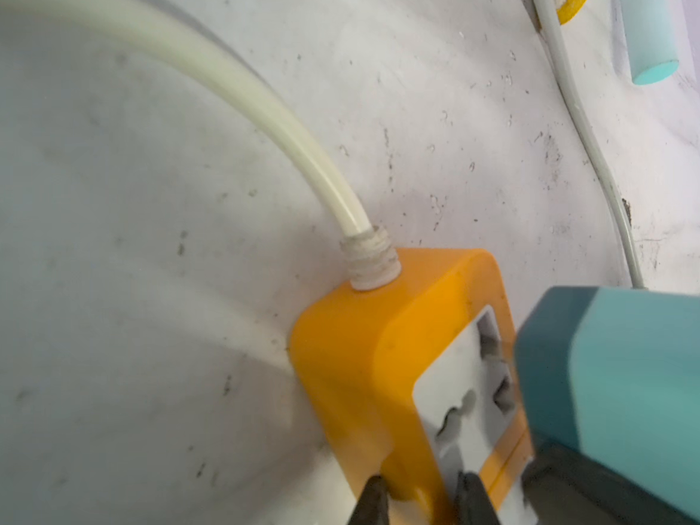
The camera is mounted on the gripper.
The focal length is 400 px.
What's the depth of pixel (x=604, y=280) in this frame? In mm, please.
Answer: Pixel (x=604, y=280) sits about 229 mm away.
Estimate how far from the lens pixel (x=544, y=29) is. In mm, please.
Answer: Maybe 168 mm.
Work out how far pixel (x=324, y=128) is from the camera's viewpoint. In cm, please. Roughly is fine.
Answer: Roughly 11 cm from the viewpoint.
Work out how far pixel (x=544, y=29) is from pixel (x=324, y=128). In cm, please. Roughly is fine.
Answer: Roughly 13 cm in a straight line.
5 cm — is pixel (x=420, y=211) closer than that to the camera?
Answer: no
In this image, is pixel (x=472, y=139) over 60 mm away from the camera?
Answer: yes
